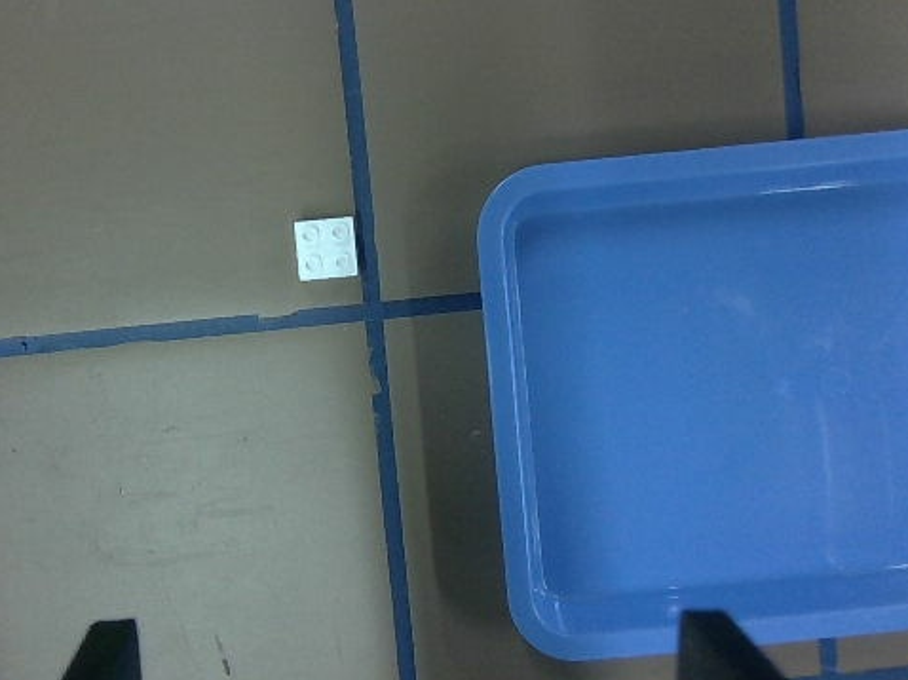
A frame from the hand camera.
horizontal and vertical gripper correction for the tray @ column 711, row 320	right: 19.4 centimeters; up: 1.9 centimeters
TCP to the tray along tool axis	33.4 centimeters
